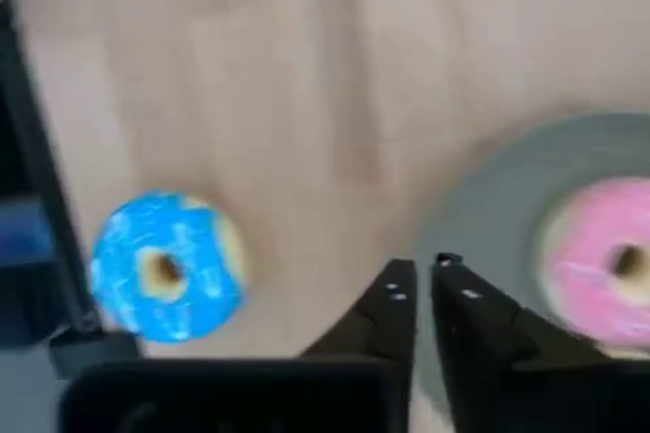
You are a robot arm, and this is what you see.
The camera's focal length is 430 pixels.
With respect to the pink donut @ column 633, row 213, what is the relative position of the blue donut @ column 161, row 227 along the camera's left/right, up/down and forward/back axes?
22.2 cm to the left, 0.8 cm down and 2.7 cm forward
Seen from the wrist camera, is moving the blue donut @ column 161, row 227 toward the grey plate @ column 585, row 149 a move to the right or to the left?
right
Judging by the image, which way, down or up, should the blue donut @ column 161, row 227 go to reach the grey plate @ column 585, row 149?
up
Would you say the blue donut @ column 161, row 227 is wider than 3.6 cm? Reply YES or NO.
YES
